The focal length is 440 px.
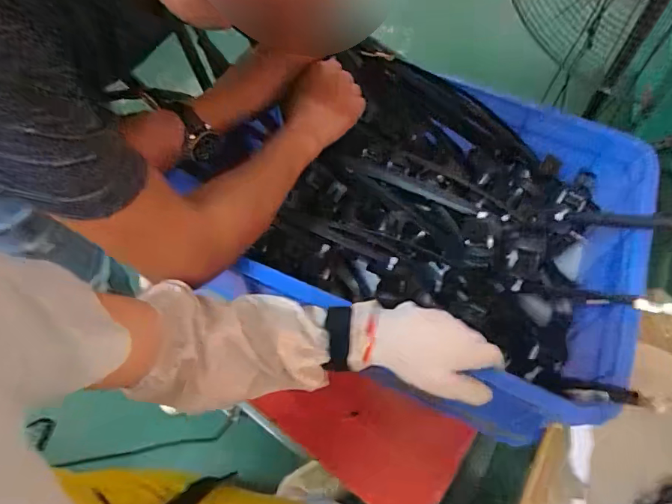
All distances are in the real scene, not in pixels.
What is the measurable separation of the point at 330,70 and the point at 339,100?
44 mm

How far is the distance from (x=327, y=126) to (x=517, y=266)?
0.993ft

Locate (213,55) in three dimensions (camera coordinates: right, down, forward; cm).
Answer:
(-17.3, -28.2, 65.3)

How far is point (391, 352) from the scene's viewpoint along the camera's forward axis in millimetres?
398

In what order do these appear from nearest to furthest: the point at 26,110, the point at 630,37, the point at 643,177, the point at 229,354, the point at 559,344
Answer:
1. the point at 26,110
2. the point at 229,354
3. the point at 559,344
4. the point at 643,177
5. the point at 630,37

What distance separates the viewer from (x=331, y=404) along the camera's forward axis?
610 mm

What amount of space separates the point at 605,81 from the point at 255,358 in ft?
4.19

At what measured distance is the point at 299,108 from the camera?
21.87 inches

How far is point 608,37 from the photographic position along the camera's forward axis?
3.503 feet

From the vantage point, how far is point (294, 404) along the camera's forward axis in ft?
1.99

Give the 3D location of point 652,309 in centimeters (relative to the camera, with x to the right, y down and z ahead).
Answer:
(33.4, 6.1, 44.7)

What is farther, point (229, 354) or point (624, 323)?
point (624, 323)

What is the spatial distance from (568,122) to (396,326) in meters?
0.45

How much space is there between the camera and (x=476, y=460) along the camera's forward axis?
1072 mm

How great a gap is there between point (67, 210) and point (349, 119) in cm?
36.1

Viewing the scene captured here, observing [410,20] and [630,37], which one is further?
[410,20]

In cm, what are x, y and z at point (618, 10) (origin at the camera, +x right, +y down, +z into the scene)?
(66.0, -56.3, 100.2)

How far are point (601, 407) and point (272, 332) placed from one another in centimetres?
32.4

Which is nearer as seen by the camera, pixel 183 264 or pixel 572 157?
pixel 183 264

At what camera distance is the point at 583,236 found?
2.175ft

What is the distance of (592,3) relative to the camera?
1.01m

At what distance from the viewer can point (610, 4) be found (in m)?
0.99

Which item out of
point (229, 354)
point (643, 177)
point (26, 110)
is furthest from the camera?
point (643, 177)
